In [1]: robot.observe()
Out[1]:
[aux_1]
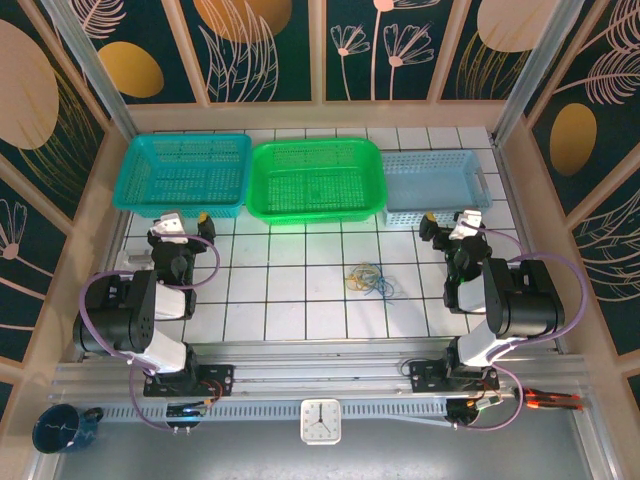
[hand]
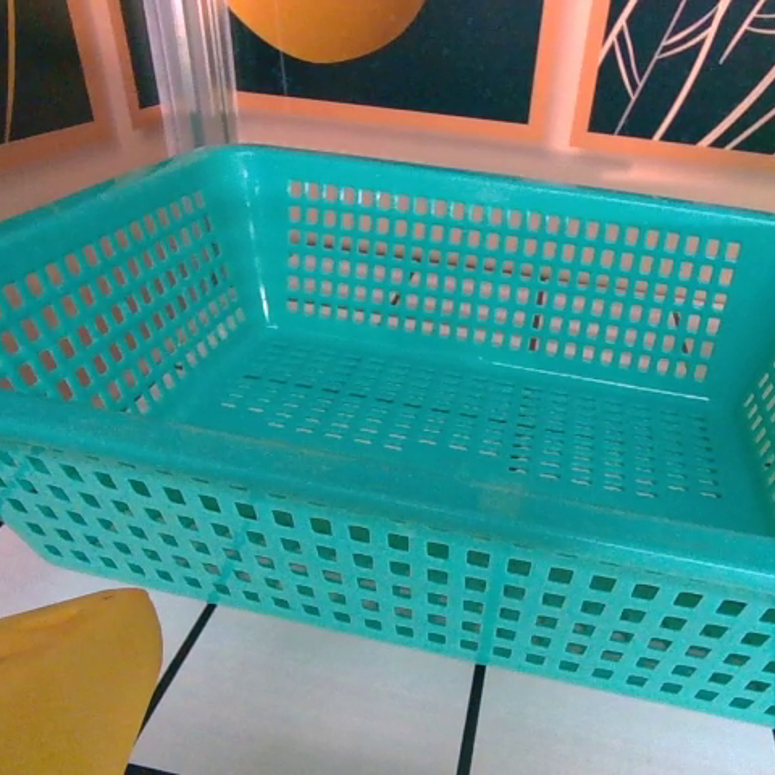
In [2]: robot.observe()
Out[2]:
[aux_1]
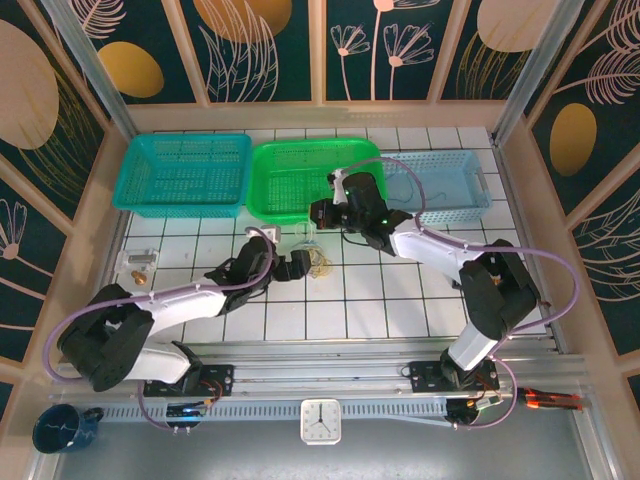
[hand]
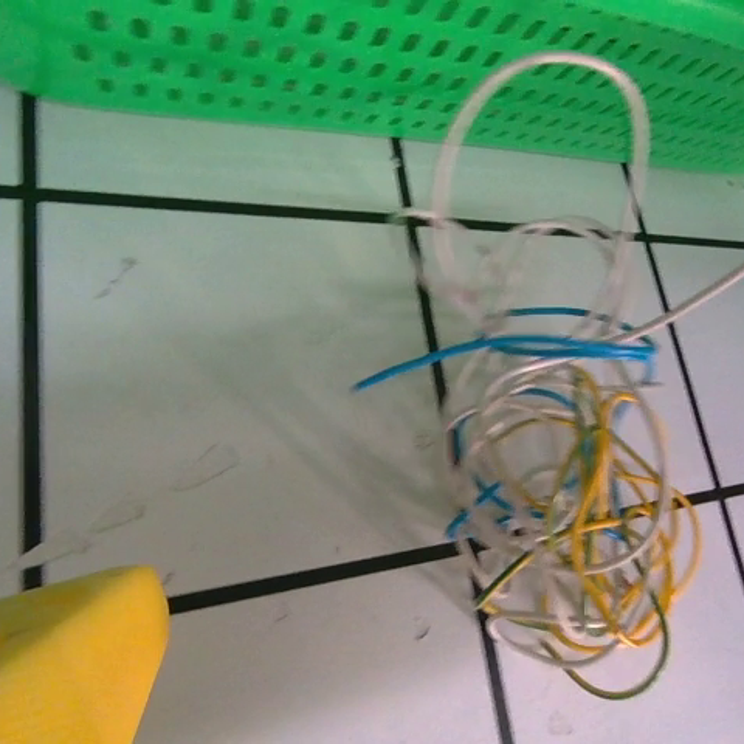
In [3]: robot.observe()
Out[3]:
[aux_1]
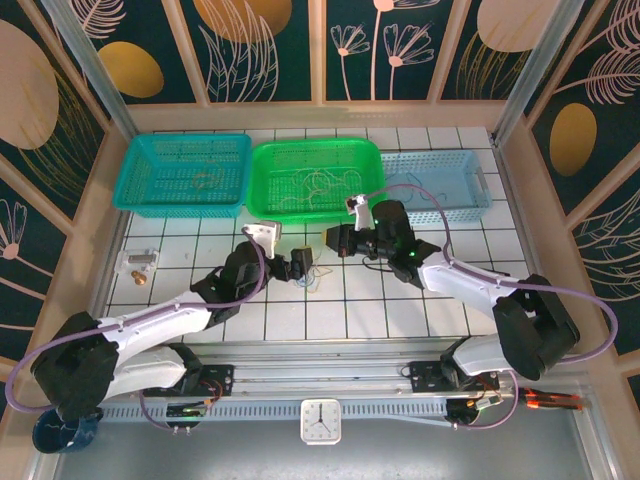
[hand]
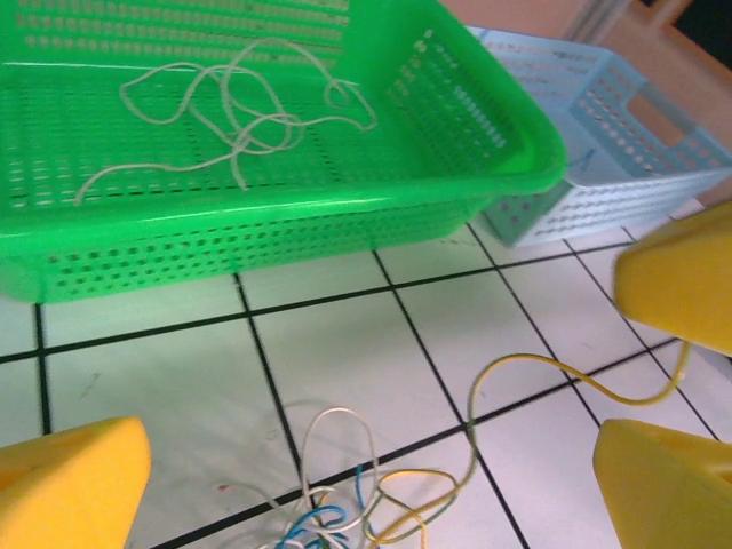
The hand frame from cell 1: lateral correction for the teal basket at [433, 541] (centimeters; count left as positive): 0.9
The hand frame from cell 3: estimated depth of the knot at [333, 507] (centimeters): 21.2
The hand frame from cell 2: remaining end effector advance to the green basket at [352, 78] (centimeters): 9.6
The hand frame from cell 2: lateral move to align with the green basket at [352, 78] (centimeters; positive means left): 2.8
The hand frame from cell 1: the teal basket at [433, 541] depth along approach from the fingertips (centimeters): 5.9
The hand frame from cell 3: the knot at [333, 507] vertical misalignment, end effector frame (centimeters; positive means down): 11.9
